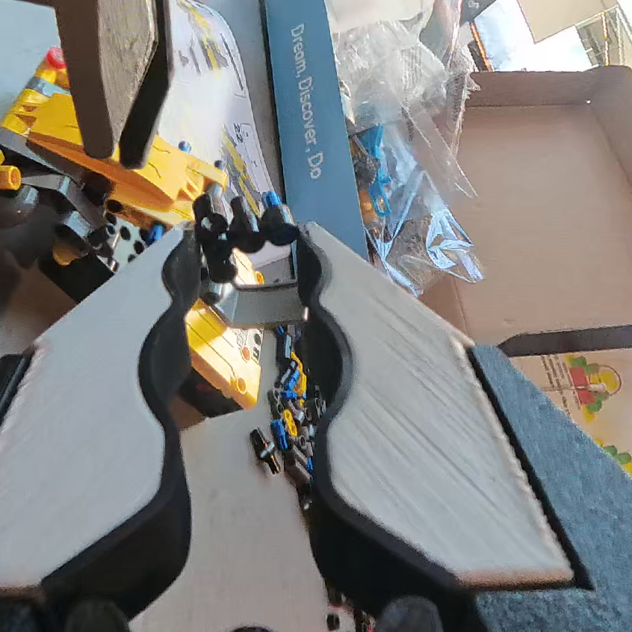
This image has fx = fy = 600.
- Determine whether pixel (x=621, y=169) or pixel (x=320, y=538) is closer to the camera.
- Pixel (x=320, y=538) is nearer the lens.
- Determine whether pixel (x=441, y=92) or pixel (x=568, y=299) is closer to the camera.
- Pixel (x=441, y=92) is nearer the lens.
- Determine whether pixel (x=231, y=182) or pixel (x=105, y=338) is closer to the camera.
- Pixel (x=105, y=338) is nearer the lens.
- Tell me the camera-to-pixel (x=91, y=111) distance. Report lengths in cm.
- Pixel (x=91, y=111) sits about 11.3 cm away.
